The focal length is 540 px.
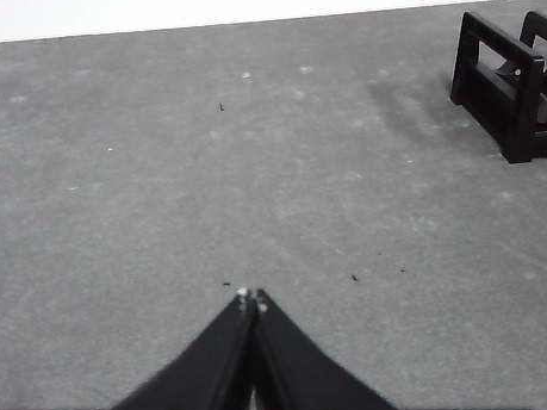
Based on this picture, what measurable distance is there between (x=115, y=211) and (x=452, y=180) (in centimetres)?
23.9

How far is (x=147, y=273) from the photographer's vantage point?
32.0 cm

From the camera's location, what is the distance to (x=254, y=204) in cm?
37.6

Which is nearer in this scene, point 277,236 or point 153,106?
point 277,236

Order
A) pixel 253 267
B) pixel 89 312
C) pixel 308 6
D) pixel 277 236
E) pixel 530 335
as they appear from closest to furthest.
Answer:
pixel 530 335 < pixel 89 312 < pixel 253 267 < pixel 277 236 < pixel 308 6

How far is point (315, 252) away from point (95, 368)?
0.141m

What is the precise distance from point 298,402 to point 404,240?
26.7 centimetres

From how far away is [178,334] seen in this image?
28.1 cm

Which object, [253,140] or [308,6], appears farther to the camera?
[308,6]

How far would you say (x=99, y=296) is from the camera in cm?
30.6

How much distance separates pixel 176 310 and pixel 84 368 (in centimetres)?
5.5

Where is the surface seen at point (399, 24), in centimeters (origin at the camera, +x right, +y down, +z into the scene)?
(16.2, -23.2, 70.2)

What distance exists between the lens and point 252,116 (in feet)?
1.629

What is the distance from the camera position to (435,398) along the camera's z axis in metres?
0.245

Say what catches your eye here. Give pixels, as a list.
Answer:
- plate rack [541,91]

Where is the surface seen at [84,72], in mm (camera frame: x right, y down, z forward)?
(-217, -153, 612)

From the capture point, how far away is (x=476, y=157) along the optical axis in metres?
0.415

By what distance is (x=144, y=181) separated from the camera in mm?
408
